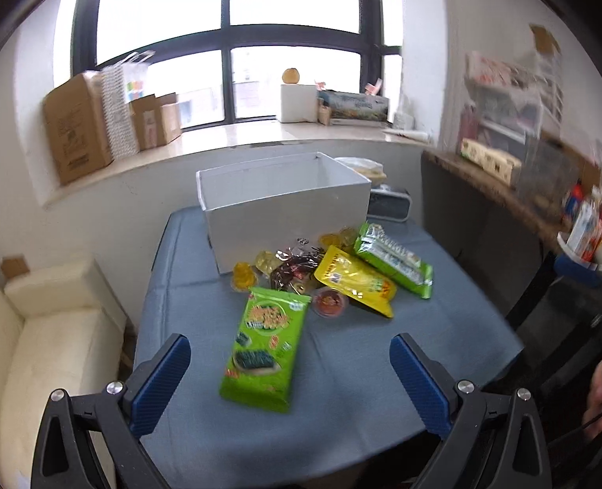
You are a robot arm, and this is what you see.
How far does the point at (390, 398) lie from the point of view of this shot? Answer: From the look of it, the point at (390, 398) is 21.9 centimetres from the camera.
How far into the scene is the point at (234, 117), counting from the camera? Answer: The z-distance from the camera to the point at (234, 117) is 102.1 centimetres.
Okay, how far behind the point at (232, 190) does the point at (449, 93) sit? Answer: The point at (449, 93) sits deeper in the scene than the point at (232, 190), by 12.5 centimetres.
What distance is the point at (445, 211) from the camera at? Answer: Along the camera's viewing axis, the point at (445, 211) is 97.1 centimetres out.
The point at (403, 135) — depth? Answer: The estimated depth of the point at (403, 135) from the camera is 83.6 centimetres.
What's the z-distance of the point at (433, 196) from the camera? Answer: The point at (433, 196) sits 90.0 centimetres from the camera.
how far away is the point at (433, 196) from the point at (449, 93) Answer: A straight line from the point at (449, 93) to the point at (433, 196) would be 44.6 centimetres long.
